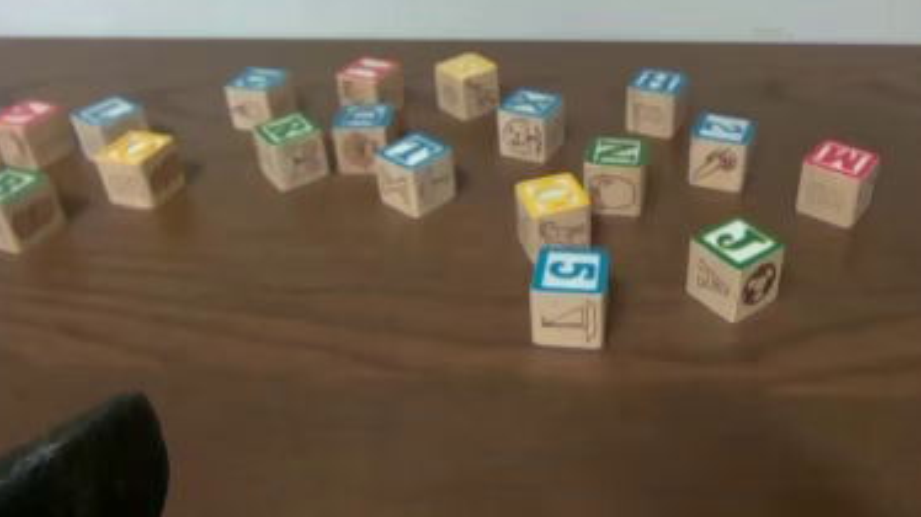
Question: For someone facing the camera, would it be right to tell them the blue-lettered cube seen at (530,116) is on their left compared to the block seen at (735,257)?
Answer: no

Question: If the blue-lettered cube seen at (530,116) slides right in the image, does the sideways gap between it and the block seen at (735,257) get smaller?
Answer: yes

